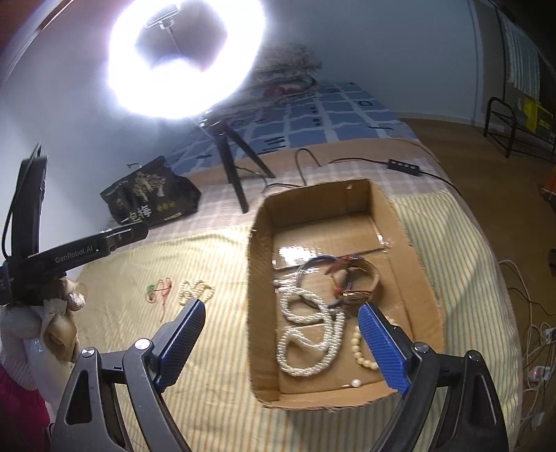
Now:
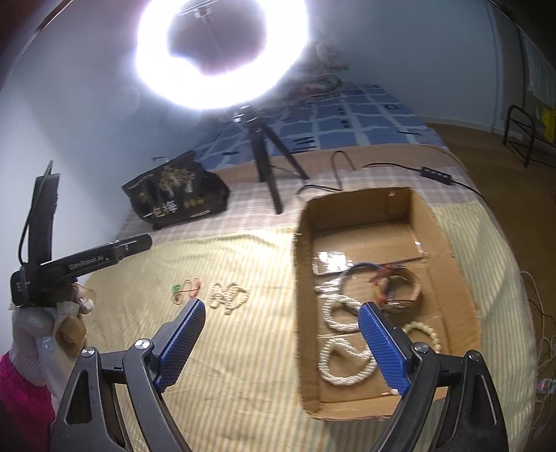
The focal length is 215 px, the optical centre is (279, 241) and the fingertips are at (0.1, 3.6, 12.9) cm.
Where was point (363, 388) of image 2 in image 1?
[322, 380]
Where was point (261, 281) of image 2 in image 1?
[225, 278]
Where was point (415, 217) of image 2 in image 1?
[375, 208]
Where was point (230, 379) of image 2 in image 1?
[198, 371]
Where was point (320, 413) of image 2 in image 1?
[273, 402]
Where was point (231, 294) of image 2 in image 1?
[198, 291]
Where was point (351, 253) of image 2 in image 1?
[310, 246]
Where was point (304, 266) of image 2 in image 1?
[261, 261]
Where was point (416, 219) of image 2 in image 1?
[376, 210]
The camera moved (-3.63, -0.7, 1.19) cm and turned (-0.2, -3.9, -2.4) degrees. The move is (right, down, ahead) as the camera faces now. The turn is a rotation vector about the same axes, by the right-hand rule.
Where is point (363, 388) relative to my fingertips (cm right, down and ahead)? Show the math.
In image 1: (322, 380)
Lens distortion: too large to triangulate
Depth by eye ≈ 17.3 cm
Right of the camera ≈ 8.8 cm
Down from the camera ≈ 15.4 cm
Offset = (right, down, depth) - fingertips = (8.8, 15.4, 17.3) - (0.1, 3.6, 12.9) = (8.7, 11.8, 4.4) cm
Would the fingertips close on that exact spot? no
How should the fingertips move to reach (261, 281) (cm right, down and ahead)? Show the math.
In image 1: (225, 278)
Lens distortion: too large to triangulate
Depth by eye ≈ 30.6 cm
Right of the camera ≈ -2.7 cm
Down from the camera ≈ 5.8 cm
Offset = (right, down, depth) - fingertips = (-2.7, 5.8, 30.6) - (0.1, 3.6, 12.9) = (-2.8, 2.2, 17.7) cm
Would the fingertips close on that exact spot? no
